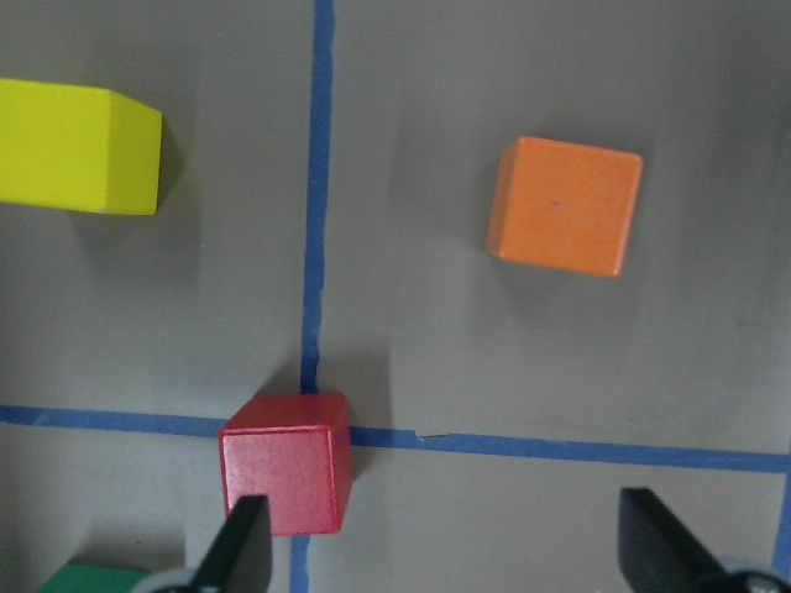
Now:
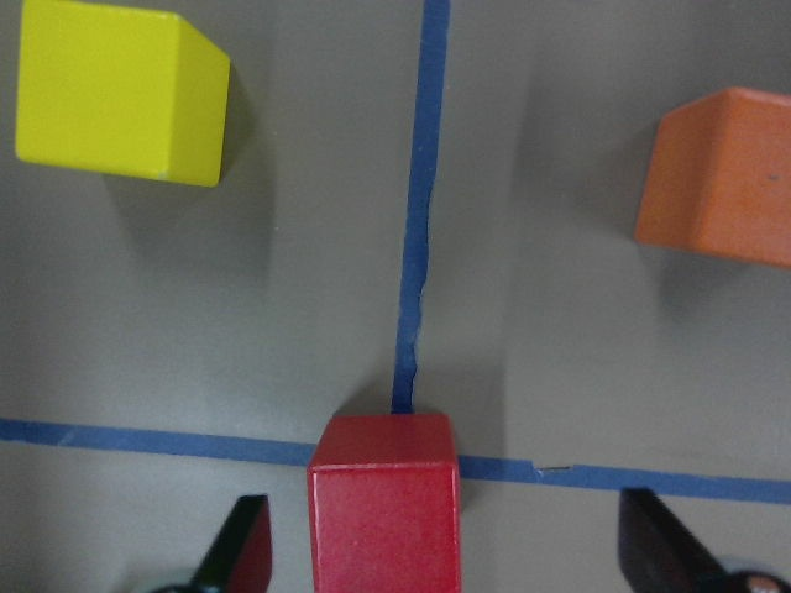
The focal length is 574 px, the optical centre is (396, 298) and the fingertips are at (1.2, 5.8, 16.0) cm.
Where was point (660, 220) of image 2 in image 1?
[493, 235]
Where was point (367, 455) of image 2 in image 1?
[267, 421]
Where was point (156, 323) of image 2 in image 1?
[109, 324]
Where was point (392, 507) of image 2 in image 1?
[284, 462]
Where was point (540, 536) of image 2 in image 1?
[425, 493]
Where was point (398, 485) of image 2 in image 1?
[289, 444]
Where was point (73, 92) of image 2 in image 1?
[32, 149]
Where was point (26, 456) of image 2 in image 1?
[8, 435]
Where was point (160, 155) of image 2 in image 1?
[98, 195]
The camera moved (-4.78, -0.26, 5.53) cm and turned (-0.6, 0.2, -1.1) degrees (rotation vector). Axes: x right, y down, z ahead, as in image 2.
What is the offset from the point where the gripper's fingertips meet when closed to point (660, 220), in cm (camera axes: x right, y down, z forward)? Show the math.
Match in image 1: (493, 235)
Lens distortion: small
Corrected for the turn = (493, 235) rotated by (0.6, -0.2, 1.1) degrees = (492, 231)
Disparity in x = 492 − 660 = -168 px
Pixels from centre = 492 − 396 = 96 px
Depth = (focal length × move right − pixels from centre × move ahead) ÷ disparity = (574 × (-4.78) − 96 × 5.53) ÷ (-168) = (-2743.72 − 530.88) ÷ (-168) = -3274.6 ÷ (-168) = 19.5 cm
Right of the camera = (x − centre x) × depth ÷ focal length = (660 − 396) × 19.5 ÷ 574 = 9.0 cm
Down from the camera = (y − centre y) × depth ÷ focal length = (220 − 298) × 19.5 ÷ 574 = -2.6 cm
Offset = (right, down, depth) − fingertips = (9.0, -2.6, 19.5) − (1.2, 5.8, 16.0) = (7.8, -8.4, 3.5) cm
Would closing now pinch that exact spot? no
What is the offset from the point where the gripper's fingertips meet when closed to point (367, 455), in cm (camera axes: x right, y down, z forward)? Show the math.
Match in image 1: (267, 421)
Lens distortion: small
Corrected for the turn = (267, 421) rotated by (0.6, -0.2, 1.1) degrees = (263, 412)
Disparity in x = 263 − 367 = -104 px
Pixels from centre = 263 − 396 = -133 px
Depth = (focal length × move right − pixels from centre × move ahead) ÷ disparity = (574 × (-4.78) − (-133) × 5.53) ÷ (-104) = (-2743.72 − (-735.49)) ÷ (-104) = -2008.23 ÷ (-104) = 19.3 cm
Right of the camera = (x − centre x) × depth ÷ focal length = (367 − 396) × 19.3 ÷ 574 = -1.0 cm
Down from the camera = (y − centre y) × depth ÷ focal length = (455 − 298) × 19.3 ÷ 574 = 5.3 cm
Offset = (right, down, depth) − fingertips = (-1.0, 5.3, 19.3) − (1.2, 5.8, 16.0) = (-2.2, -0.5, 3.3) cm
Would closing now pinch that exact spot? no
